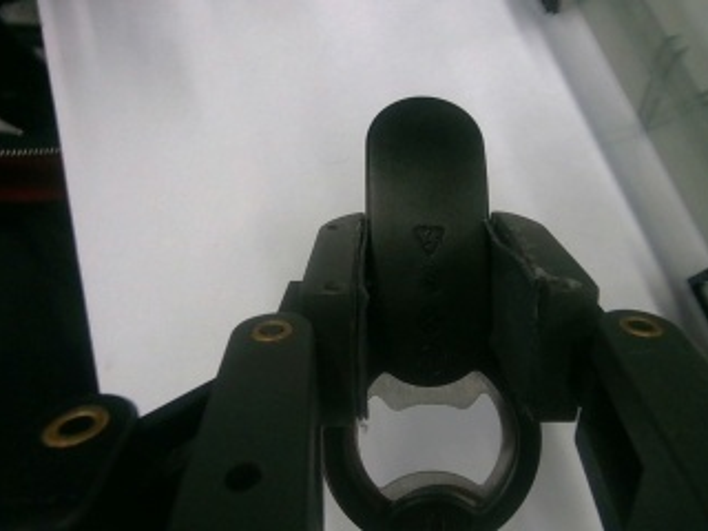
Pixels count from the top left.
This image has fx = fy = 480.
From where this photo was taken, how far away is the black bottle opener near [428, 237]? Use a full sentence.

Looking through the camera, the black bottle opener near [428, 237] is about 9.2 cm away.

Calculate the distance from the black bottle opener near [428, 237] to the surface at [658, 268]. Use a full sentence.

A string stretched from the black bottle opener near [428, 237] to the surface at [658, 268] would measure 7.9 cm.

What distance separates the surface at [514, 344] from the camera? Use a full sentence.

Looking through the camera, the surface at [514, 344] is about 7.8 cm away.

